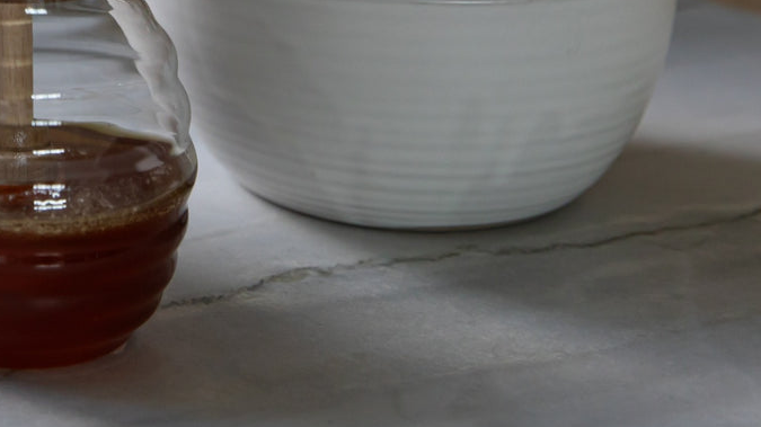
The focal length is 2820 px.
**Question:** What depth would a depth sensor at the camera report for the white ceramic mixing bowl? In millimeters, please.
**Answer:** 828 mm.

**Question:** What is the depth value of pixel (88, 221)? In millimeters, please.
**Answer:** 771 mm.

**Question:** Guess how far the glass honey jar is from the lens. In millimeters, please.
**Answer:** 791 mm.

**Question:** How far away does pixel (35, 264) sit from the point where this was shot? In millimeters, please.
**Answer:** 771 mm.

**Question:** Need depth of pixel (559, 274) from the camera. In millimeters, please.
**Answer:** 857 mm.

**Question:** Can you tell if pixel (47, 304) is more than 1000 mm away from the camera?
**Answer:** No.

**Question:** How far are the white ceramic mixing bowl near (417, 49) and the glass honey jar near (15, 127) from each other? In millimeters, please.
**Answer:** 125 mm.

